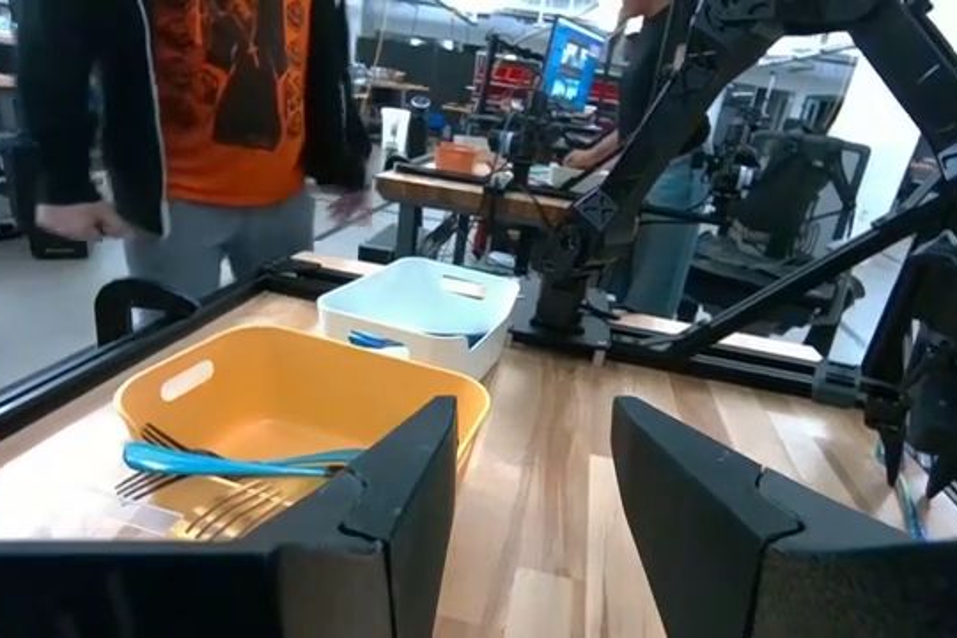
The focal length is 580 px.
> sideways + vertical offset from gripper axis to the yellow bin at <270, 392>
Left by 18.2 cm, down by 14.8 cm.
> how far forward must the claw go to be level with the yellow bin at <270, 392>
About 30.5 cm.
